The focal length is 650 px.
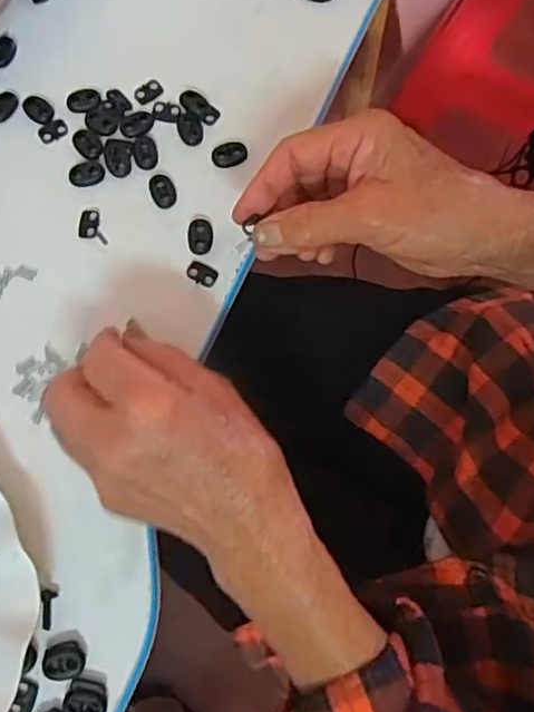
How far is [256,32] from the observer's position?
1.338 feet

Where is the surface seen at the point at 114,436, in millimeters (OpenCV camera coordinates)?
(-66, 34, 279)

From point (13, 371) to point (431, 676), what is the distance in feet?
0.837

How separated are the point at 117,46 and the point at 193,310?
185mm

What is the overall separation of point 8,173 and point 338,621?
307 mm

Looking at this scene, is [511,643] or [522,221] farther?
[511,643]

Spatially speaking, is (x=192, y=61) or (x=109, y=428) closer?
(x=109, y=428)

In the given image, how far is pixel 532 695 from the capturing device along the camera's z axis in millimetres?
388

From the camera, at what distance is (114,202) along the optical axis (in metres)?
0.383

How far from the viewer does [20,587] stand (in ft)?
1.061

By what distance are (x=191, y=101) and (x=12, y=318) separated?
17.2 centimetres

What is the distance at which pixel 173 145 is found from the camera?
0.393 metres

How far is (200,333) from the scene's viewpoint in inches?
14.72

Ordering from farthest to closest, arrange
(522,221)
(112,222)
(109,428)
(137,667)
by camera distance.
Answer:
(112,222) > (137,667) > (522,221) > (109,428)

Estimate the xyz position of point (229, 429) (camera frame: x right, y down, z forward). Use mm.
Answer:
(-18, 31, 293)

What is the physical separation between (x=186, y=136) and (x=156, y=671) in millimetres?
788

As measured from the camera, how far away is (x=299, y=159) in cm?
32.6

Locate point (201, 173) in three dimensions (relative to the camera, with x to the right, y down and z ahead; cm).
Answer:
(-4.1, -11.3, 39.0)

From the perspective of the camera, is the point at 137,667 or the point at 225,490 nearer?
the point at 225,490

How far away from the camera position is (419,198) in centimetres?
29.9

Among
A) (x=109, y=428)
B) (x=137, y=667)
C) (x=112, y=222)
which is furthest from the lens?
(x=112, y=222)

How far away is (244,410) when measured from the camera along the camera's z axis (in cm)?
31.3

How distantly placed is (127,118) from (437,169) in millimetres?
195
